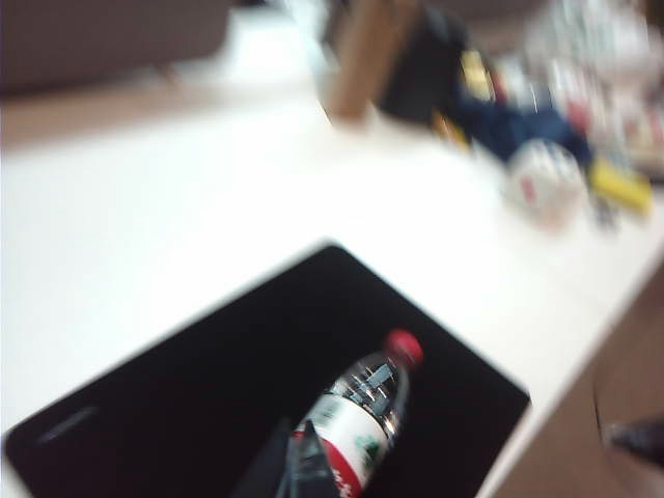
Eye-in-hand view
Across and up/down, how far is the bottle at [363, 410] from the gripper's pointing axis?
2.4 centimetres right / 19.2 centimetres down
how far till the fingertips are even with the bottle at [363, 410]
18.2 centimetres
